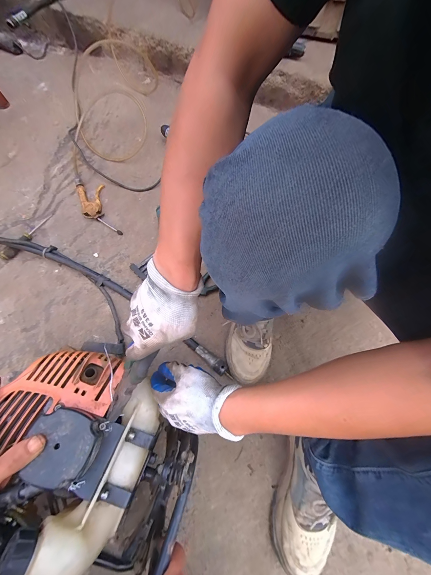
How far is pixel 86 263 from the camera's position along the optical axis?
677 millimetres

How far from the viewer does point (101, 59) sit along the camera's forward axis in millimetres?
1020

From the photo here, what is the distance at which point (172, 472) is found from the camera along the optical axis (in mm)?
301

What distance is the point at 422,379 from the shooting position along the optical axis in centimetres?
21.6

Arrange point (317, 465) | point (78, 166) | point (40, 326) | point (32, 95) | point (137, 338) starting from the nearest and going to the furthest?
point (137, 338) < point (317, 465) < point (40, 326) < point (78, 166) < point (32, 95)

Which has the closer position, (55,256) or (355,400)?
(355,400)

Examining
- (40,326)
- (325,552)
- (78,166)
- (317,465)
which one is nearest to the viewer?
(317,465)

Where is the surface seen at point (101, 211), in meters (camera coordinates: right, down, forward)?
(-0.351, -0.235, 0.732)

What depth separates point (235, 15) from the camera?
0.635 feet

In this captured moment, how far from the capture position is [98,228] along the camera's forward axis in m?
0.719

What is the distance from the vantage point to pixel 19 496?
0.872 feet

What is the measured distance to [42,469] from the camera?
0.275 m

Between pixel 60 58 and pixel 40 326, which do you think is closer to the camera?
pixel 40 326

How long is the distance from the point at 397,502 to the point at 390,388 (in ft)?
0.509

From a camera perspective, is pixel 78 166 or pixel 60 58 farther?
pixel 60 58

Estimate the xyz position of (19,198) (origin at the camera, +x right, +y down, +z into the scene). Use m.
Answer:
(-0.633, -0.287, 0.767)

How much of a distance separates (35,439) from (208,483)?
1.149ft

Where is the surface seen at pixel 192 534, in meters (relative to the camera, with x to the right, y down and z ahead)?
(-0.041, 0.453, 0.435)

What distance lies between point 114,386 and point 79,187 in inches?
26.28

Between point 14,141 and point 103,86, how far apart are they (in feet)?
1.351

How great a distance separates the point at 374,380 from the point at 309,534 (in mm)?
358

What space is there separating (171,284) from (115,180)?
680 mm

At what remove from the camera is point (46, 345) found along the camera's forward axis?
22.70 inches
